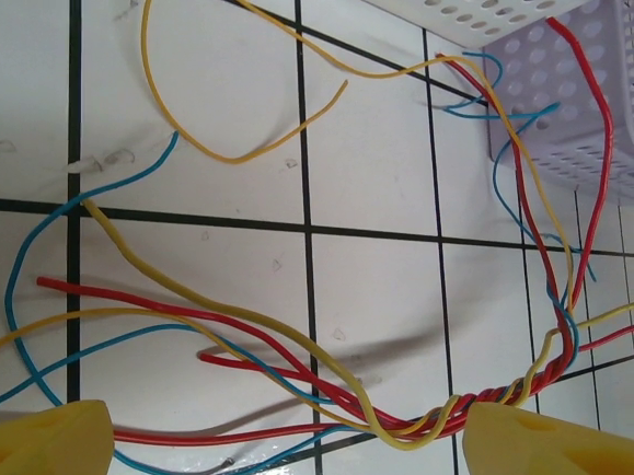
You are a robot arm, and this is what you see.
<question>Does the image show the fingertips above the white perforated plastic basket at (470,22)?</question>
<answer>No.</answer>
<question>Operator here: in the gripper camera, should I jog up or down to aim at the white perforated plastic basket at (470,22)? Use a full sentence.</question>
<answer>For the fingers to point right at the white perforated plastic basket at (470,22), the wrist-cam view says move up.</answer>
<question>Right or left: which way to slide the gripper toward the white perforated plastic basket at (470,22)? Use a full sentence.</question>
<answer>Measured against the claw, the white perforated plastic basket at (470,22) lies right.</answer>
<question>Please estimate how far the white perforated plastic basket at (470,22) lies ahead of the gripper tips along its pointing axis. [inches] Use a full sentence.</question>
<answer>Counting only the direction the gripper points, the white perforated plastic basket at (470,22) is ahead of the jaw tips by 8.9 inches.</answer>
